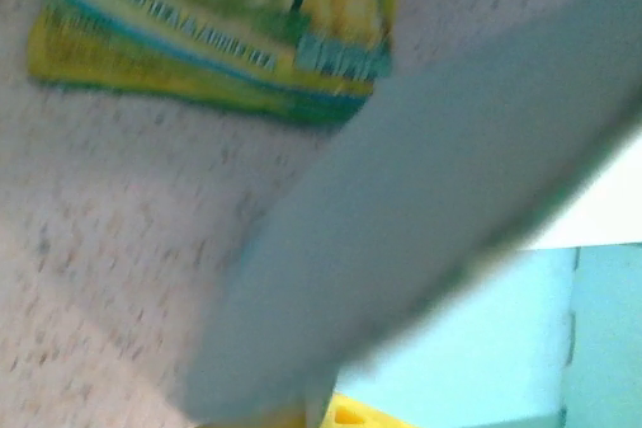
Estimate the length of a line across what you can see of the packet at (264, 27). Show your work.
Physical size ≈ 12.4 cm
Opposite edges: (33, 27), (390, 27)
Size in pixels = 390 - 33 = 357 px
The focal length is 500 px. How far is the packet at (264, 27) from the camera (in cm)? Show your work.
Distance = focal length · physical size / size in pixels = 500 · 12.4 / 357 = 17.4 cm
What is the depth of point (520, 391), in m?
0.21
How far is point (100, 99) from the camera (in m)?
0.18
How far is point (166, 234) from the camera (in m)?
0.19
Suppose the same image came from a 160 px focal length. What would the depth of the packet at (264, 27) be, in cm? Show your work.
Distance = focal length · physical size / size in pixels = 160 · 12.4 / 357 = 5.6 cm
